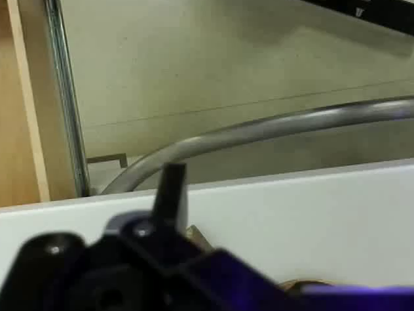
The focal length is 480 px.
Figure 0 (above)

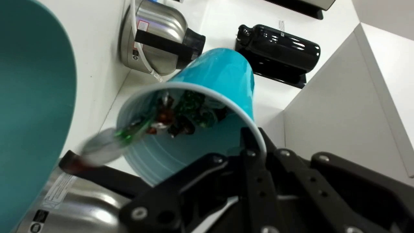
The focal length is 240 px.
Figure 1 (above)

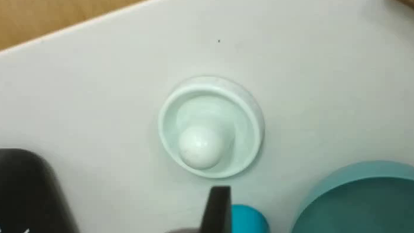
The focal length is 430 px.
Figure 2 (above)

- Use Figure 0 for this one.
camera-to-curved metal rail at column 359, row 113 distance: 19.0 in
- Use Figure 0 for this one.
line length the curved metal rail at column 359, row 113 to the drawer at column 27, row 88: 15.2 in
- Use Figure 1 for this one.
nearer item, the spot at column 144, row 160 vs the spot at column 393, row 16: the spot at column 144, row 160
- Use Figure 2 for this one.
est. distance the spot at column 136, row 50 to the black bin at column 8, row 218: 7.9 in
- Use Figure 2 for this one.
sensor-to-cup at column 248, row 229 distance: 17.1 in
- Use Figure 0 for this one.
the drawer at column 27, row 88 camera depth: 22.9 in
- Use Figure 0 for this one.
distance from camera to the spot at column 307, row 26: 50.5 in
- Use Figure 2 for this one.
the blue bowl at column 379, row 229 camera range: 17.1 in
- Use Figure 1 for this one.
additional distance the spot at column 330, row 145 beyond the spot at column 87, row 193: 7.2 in
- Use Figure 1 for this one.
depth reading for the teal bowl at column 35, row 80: 8.1 in
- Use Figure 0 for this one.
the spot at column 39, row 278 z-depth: 3.9 in
